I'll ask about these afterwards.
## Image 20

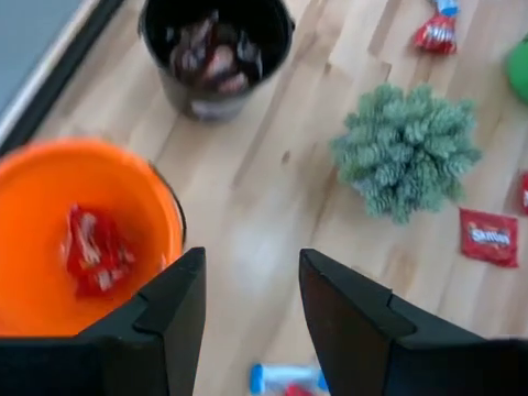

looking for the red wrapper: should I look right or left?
left

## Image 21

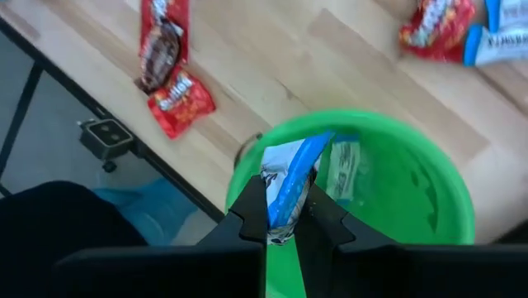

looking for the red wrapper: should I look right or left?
left

